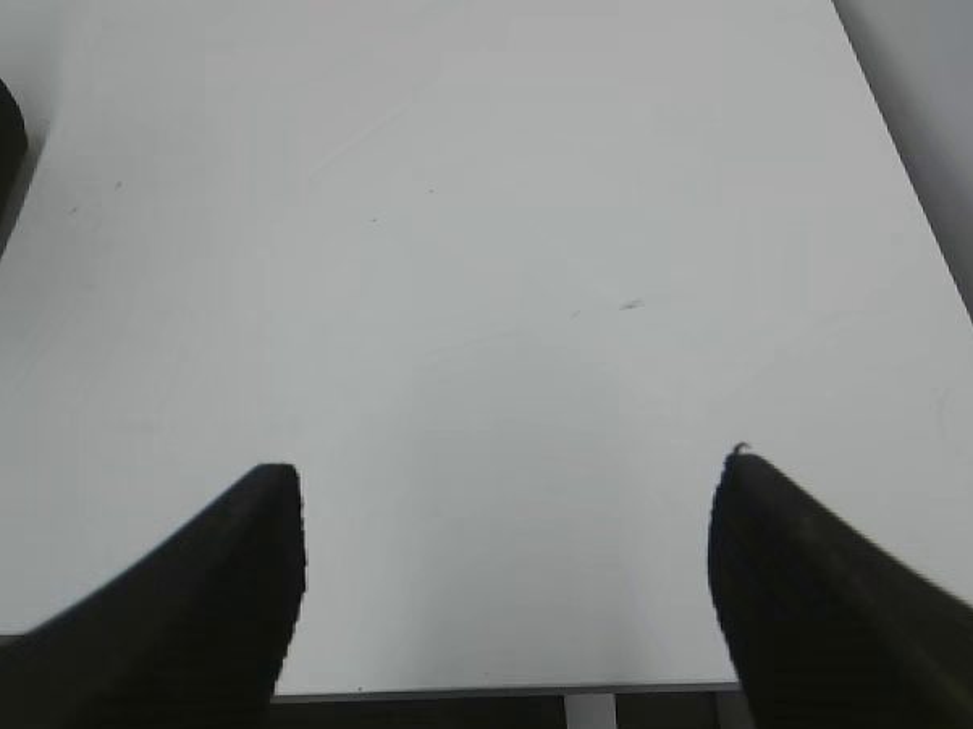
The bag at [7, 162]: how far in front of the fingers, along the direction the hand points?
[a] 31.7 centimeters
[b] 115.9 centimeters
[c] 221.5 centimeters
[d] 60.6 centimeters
[a]
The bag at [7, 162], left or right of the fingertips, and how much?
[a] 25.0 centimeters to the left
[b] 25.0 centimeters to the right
[a]
